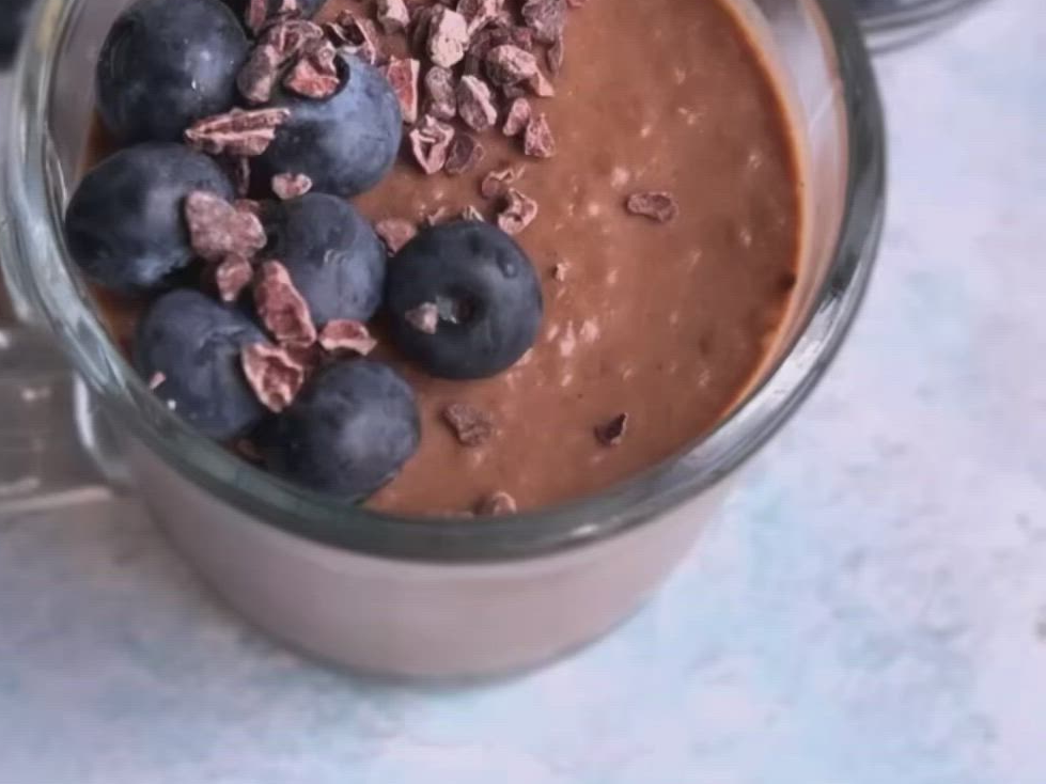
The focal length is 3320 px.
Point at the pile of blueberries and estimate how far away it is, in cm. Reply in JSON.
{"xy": [275, 216], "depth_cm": 32.9}
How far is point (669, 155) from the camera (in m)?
0.345
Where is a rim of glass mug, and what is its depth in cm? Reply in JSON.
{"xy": [367, 526], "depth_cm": 32.6}
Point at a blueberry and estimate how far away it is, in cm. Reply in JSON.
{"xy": [139, 214], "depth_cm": 32.4}
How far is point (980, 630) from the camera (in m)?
0.407
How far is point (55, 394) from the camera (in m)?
0.393
